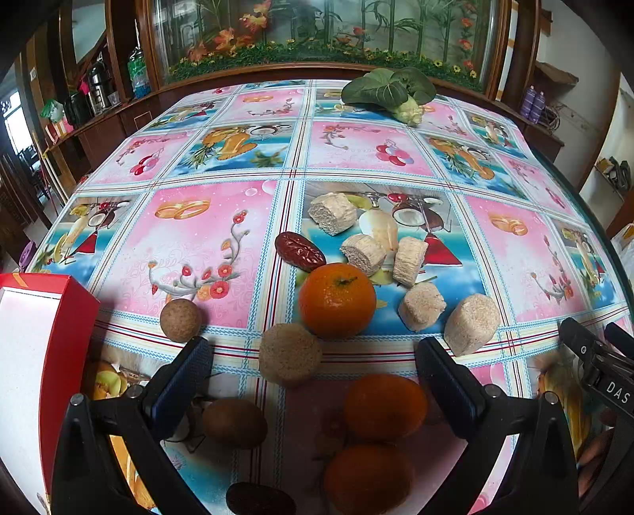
For the orange at pixel column 337, row 297, the width is 0.034 m.
For the wrinkled red date versus the orange at pixel column 337, row 297, closer to the camera is the orange.
The estimated distance from the brown round fruit at pixel column 181, row 321 to the wrinkled red date at pixel column 298, row 251 is 0.072 m.
